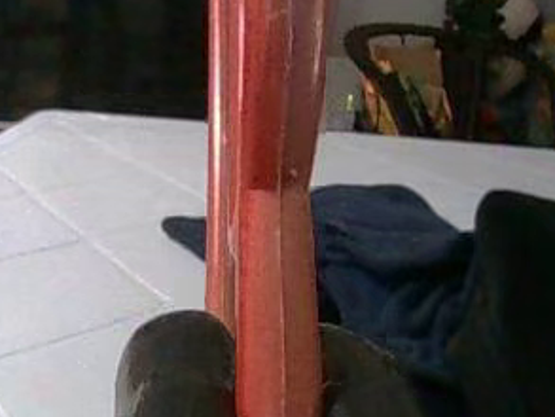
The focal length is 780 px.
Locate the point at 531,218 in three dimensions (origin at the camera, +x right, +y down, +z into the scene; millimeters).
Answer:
(87, 4, 277)

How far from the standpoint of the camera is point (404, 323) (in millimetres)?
300

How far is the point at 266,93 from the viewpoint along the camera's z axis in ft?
0.29

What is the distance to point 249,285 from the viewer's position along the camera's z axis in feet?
0.26

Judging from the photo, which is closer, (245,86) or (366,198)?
(245,86)

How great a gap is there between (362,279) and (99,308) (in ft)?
0.47

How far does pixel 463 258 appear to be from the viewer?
0.32 meters

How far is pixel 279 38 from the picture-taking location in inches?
3.49

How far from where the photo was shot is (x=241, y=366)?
0.07 metres

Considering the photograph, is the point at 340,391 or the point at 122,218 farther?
the point at 122,218

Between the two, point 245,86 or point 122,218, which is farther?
point 122,218

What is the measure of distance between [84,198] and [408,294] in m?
0.33

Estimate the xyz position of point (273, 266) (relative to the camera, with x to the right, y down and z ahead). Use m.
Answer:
(0.000, 0.006, 0.080)

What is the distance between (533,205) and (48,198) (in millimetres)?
385

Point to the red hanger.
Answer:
(266, 137)

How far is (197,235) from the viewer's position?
1.592 feet

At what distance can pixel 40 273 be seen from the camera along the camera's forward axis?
435mm

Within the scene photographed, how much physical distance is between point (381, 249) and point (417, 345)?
82mm
